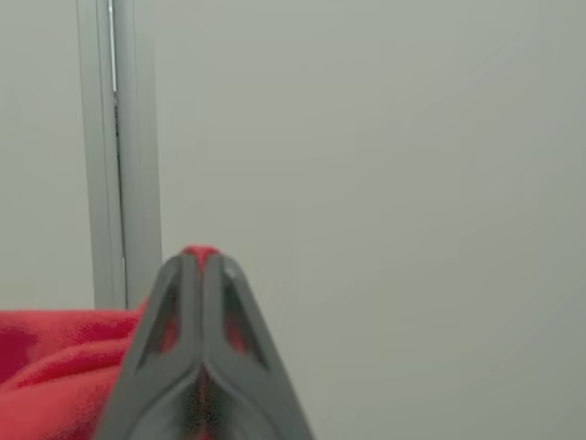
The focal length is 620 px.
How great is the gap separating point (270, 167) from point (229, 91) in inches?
3.49

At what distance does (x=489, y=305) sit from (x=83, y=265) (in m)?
0.52

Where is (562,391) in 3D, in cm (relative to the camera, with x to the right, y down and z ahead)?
(36.7, 23.7, 89.0)

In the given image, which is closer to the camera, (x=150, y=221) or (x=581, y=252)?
(x=150, y=221)

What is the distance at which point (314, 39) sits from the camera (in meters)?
0.66

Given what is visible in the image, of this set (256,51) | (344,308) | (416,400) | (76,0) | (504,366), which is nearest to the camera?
(76,0)

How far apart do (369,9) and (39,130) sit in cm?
37.9

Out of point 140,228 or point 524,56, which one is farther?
point 524,56

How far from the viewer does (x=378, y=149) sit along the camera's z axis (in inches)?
28.12

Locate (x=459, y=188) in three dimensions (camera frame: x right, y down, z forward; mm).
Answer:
(197, -37, 777)

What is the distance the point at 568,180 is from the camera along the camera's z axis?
0.87 m

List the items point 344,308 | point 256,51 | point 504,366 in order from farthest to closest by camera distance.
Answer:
point 504,366 > point 344,308 > point 256,51

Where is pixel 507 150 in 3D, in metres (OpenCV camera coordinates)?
(0.263, -0.086, 0.810)

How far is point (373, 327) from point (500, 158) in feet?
0.89

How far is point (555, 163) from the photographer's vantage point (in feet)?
2.79

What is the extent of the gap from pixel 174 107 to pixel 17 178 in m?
0.16

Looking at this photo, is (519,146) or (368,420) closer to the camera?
(368,420)

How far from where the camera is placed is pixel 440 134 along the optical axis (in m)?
0.76

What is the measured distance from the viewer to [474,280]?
2.625 ft

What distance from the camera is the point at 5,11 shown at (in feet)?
1.68

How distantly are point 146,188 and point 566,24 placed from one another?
59.7 centimetres

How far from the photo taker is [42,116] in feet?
1.74

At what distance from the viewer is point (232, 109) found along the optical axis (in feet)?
2.04
